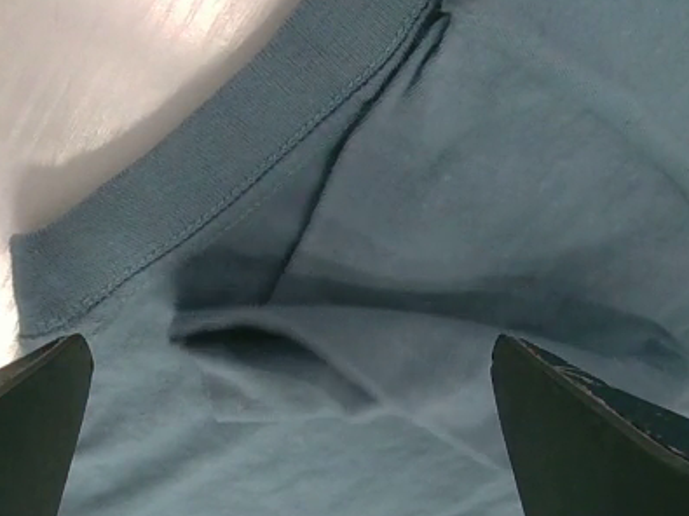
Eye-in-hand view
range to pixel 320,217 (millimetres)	180
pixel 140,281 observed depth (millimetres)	172
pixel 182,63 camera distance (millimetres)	145
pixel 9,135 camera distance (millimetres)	140
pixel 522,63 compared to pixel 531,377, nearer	pixel 531,377
